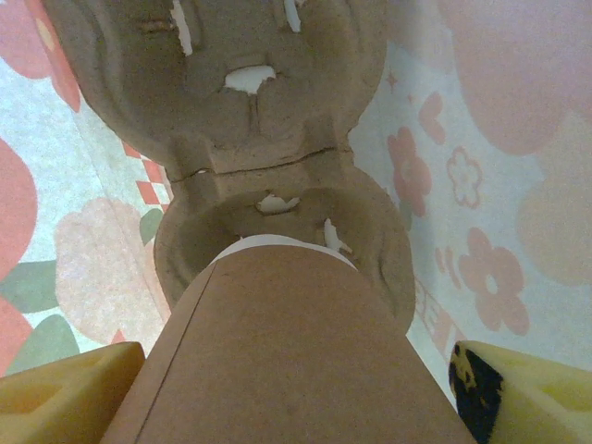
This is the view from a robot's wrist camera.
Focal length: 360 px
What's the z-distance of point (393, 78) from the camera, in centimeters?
Depth: 18 centimeters.

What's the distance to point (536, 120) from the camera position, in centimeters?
Close to 19 centimeters.

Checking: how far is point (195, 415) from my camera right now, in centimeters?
Its depth is about 6 centimeters.

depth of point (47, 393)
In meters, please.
I'd say 0.07 meters.

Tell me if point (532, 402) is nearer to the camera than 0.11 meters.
yep

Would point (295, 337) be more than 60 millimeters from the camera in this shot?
yep

